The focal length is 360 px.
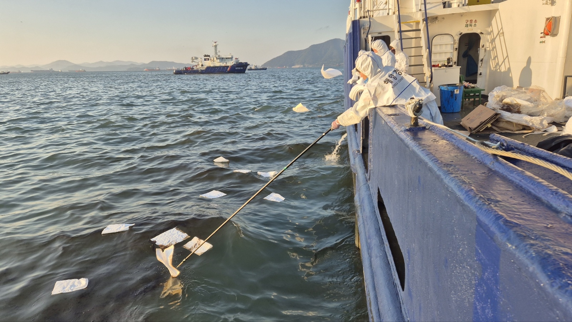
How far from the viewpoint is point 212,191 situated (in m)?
6.71

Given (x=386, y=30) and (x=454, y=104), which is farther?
(x=386, y=30)

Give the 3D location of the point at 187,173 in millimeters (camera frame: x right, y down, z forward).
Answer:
(-2118, 278, 7812)

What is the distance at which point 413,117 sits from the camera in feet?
8.05

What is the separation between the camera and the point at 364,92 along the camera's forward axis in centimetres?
379

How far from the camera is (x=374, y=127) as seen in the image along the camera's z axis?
388 centimetres

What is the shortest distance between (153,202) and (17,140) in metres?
8.70

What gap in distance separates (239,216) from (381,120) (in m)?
3.11

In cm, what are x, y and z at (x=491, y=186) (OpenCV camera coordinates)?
(74, 9, 130)

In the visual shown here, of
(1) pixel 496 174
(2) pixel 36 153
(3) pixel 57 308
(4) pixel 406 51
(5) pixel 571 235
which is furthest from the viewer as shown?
(2) pixel 36 153

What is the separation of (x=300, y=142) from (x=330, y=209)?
4759mm

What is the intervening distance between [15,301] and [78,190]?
3.46 m

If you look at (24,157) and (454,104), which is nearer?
(454,104)

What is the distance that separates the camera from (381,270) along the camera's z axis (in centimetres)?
296

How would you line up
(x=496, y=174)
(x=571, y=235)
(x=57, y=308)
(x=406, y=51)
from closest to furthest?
(x=571, y=235) < (x=496, y=174) < (x=57, y=308) < (x=406, y=51)

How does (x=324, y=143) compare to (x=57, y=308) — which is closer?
(x=57, y=308)

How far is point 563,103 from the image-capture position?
5.34 meters

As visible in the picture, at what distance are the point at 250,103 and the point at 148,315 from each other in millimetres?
18417

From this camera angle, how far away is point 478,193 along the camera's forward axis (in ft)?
4.04

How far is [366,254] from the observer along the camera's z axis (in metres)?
3.53

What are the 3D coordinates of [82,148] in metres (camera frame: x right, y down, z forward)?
(-5.85, -0.37, 10.39)

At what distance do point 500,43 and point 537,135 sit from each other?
14.4 feet

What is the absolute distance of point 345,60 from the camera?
1159 centimetres
